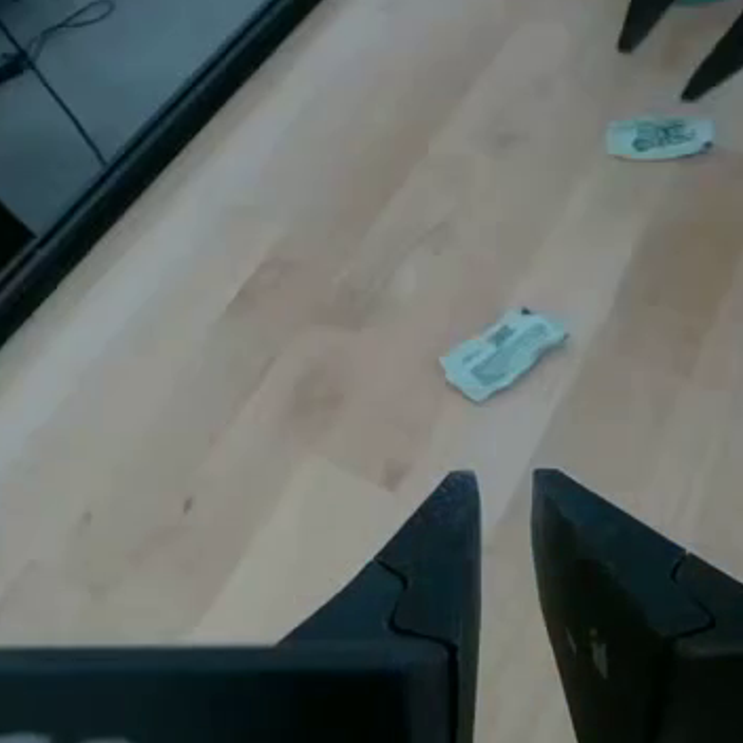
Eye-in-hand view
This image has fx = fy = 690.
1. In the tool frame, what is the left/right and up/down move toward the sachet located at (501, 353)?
right 0.8in, then down 1.9in
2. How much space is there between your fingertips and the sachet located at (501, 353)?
around 8.8in
